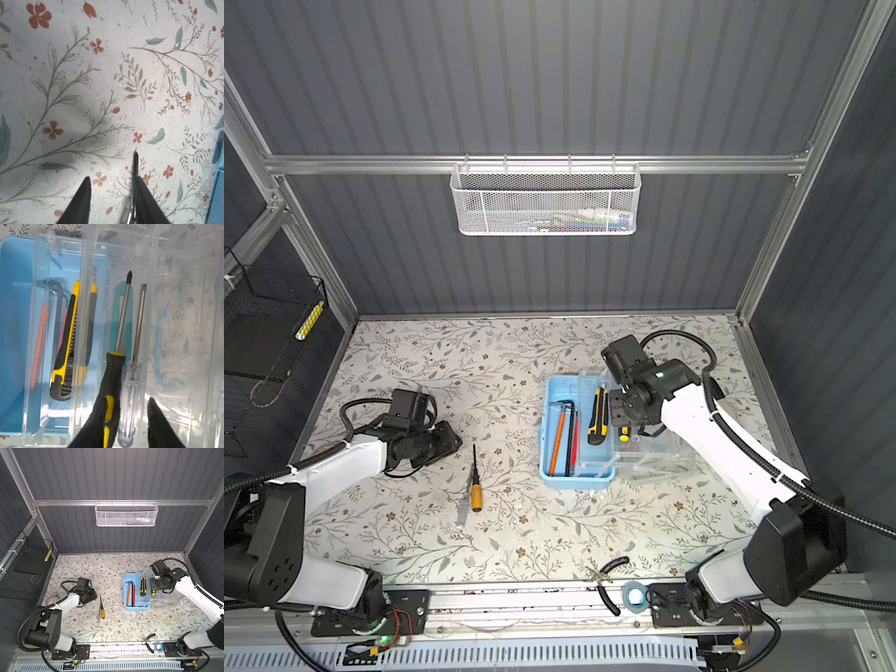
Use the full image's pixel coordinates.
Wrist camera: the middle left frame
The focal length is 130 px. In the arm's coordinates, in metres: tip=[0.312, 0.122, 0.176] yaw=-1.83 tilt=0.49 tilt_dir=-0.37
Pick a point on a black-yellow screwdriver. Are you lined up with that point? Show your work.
Black-yellow screwdriver: at (113, 375)
Going straight down, the gripper lands at: (124, 391)
Gap right in the image ≈ -0.009 m
Gap up in the image ≈ 0.015 m
Image right, in the arm's axes = (cos(yaw), sin(yaw)) = (cos(-1.83), sin(-1.83)) = (-0.256, -0.967)
Image up, in the arm's axes = (-sin(yaw), cos(yaw)) = (0.967, -0.256)
Move = gap right * image right + gap up * image up = -0.009 * (-0.256, -0.967) + 0.015 * (0.967, -0.256) = (0.017, 0.005) m
Goal = tip + move = (0.312, 0.122) + (0.017, 0.005) = (0.329, 0.127) m
Length of the move = sqrt(0.017^2 + 0.005^2) = 0.018 m
Lined up (within 0.02 m)? 0.018 < 0.02, so yes
